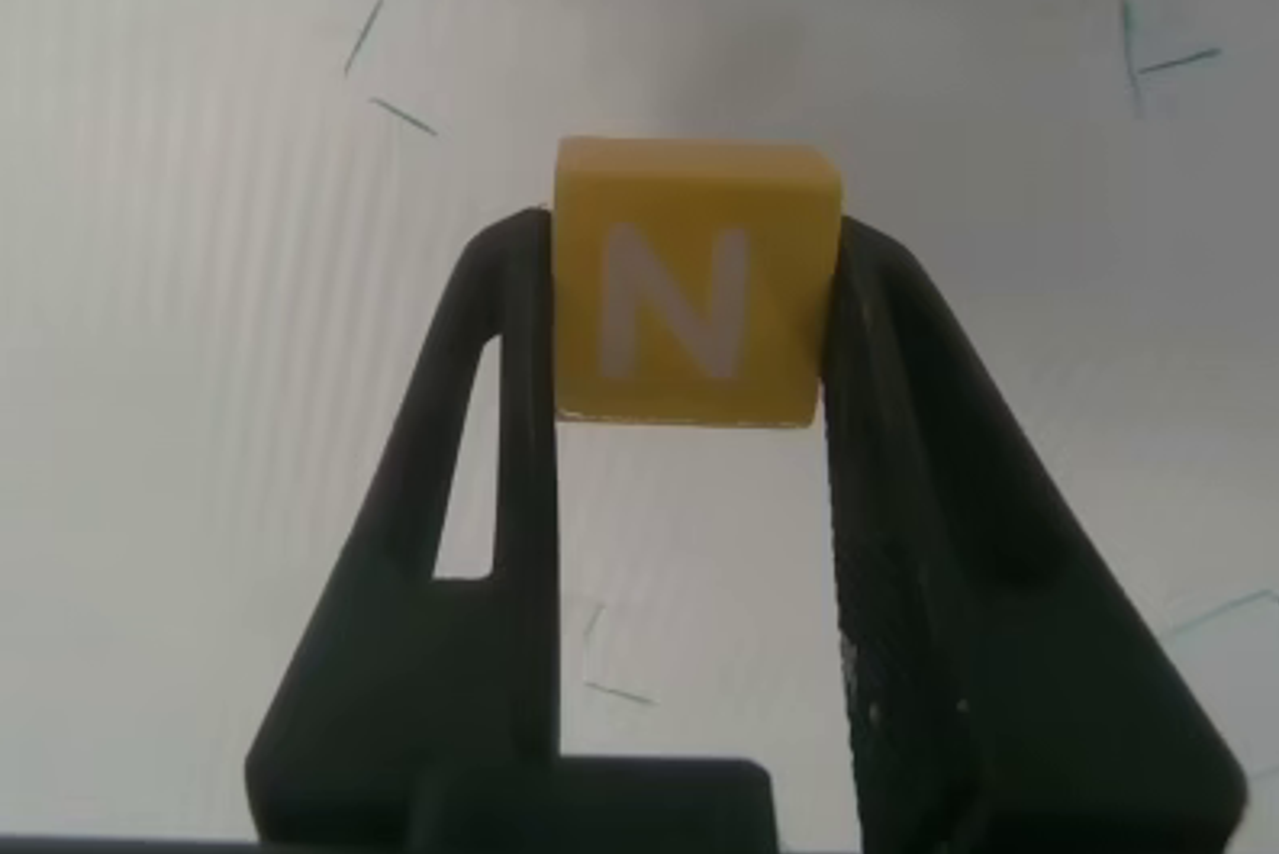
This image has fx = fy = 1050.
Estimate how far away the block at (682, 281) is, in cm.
11.1
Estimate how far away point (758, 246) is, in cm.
11.0
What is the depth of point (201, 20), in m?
0.151
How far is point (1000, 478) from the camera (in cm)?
8.5
